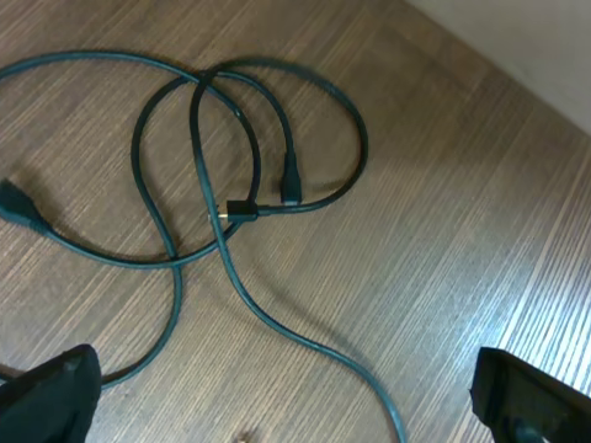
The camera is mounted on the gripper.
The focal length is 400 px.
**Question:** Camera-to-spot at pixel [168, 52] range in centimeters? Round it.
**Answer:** 31

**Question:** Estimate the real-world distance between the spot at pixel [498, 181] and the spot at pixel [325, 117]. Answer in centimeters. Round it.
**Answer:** 16

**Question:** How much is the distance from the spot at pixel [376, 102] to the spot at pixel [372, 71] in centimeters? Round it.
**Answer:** 3

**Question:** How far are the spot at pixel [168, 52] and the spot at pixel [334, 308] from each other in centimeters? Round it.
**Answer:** 24

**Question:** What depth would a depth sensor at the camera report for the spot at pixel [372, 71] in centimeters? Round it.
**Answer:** 34

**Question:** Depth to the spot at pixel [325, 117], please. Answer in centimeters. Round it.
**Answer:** 32

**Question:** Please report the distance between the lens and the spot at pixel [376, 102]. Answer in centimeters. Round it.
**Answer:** 33

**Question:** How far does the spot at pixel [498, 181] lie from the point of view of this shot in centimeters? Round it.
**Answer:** 34

